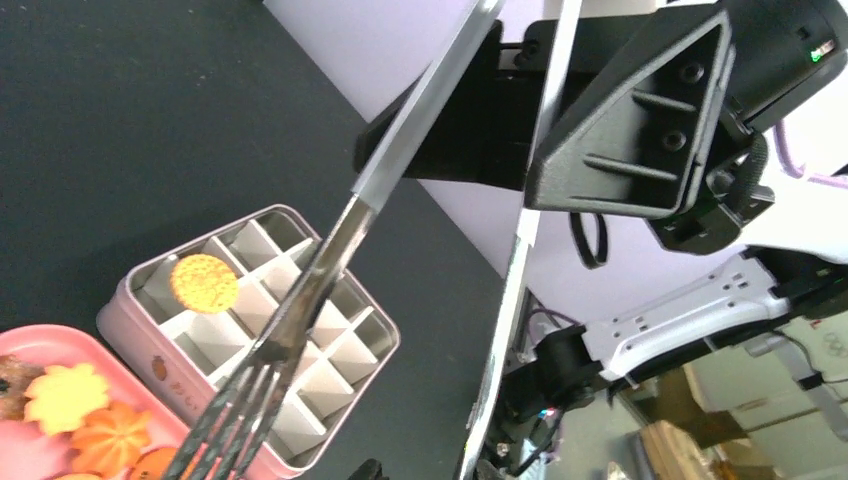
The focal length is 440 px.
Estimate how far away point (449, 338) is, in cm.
59.2
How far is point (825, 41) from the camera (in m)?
0.184
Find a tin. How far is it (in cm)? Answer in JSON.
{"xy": [152, 352], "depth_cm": 28.7}
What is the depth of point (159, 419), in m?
0.289
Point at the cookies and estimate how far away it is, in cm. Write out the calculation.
Location: (66, 398)
Opposite edges: (64, 366), (69, 431)
Span in the image = √((69 − 64)² + (431 − 366)²) = 65 px
Physical span ≈ 3.7 cm
Distance from the camera = focal length × physical span / span in the image = 440 × 3.7 / 65 = 25.0 cm
